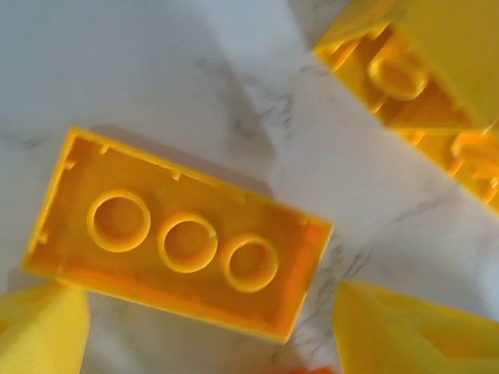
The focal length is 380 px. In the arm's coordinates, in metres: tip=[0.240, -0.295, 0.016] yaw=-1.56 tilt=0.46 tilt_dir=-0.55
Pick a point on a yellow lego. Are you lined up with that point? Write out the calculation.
Yellow lego: pixel (136, 228)
Where the gripper would land: (211, 299)
Gap right in the picture ≈ -0.019 m
Gap up in the picture ≈ 0.020 m
Picture right, in the arm's axes = (cos(yaw), sin(yaw)) = (cos(-1.56), sin(-1.56)) = (0.011, -1.000)
Picture up, in the arm's axes = (-sin(yaw), cos(yaw)) = (1.000, 0.011)
Move = gap right · picture right + gap up · picture up = -0.019 · (0.011, -1.000) + 0.020 · (1.000, 0.011) = (0.020, 0.019) m
New position = tip + move = (0.240, -0.295) + (0.020, 0.019) = (0.260, -0.276) m
Length of the move = √(0.020² + 0.019²) = 0.028 m
Lined up (within 0.02 m)? 0.028 ≥ 0.02, so no
